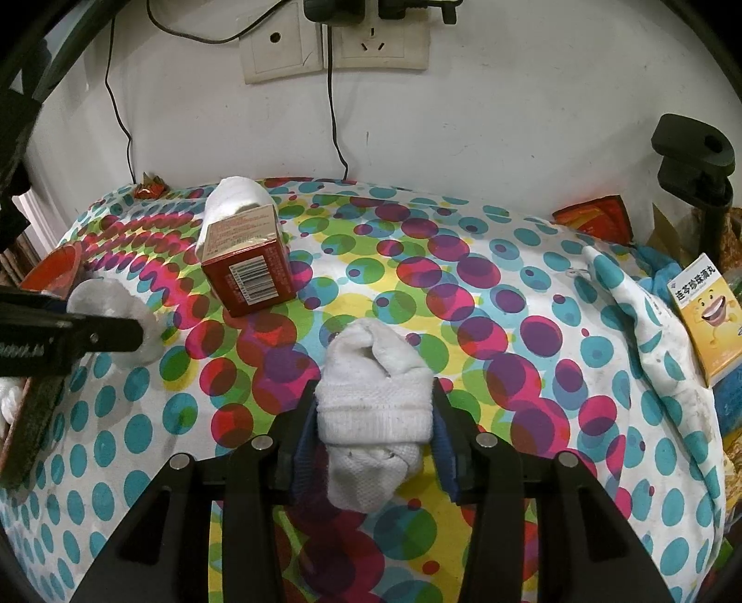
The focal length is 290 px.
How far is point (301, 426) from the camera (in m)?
0.084
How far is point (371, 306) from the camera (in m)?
0.159
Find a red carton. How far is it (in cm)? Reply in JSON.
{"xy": [243, 260], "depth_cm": 13.2}
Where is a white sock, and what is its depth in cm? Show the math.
Pixel: (374, 409)
Endpoints: (317, 414), (432, 416)
Apparent size = sqrt((432 - 317)^2 + (416 - 414)^2) = 115 px
Real size: about 3.8 cm
Depth = focal length * real size / apparent size = 290 * 3.8 / 115 = 9.6 cm
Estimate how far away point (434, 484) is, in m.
0.098
